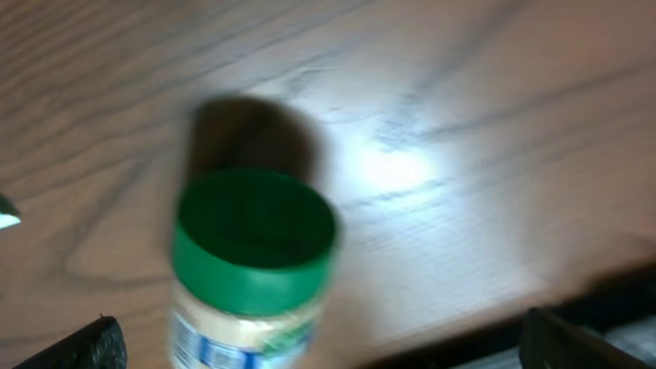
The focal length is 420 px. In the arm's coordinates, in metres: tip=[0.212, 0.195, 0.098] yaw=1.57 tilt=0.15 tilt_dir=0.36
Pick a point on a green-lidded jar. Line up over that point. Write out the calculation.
Green-lidded jar: pixel (257, 225)
Going straight down, the gripper lands at: (302, 147)
Gap right in the image ≈ -0.017 m
Gap up in the image ≈ -0.009 m
Image right, in the arm's axes = (cos(yaw), sin(yaw)) = (cos(1.57), sin(1.57)) = (0.001, 1.000)
Image up, in the arm's axes = (-sin(yaw), cos(yaw)) = (-1.000, 0.001)
Move = gap right · image right + gap up · image up = -0.017 · (0.001, 1.000) + (-0.009) · (-1.000, 0.001) = (0.009, -0.017) m
New position = tip + move = (0.212, 0.195) + (0.009, -0.017) = (0.221, 0.178) m
Length of the move = √(0.009² + (-0.017)²) = 0.019 m
Lined up to begin with (within 0.02 m)? 0.019 < 0.02, so yes
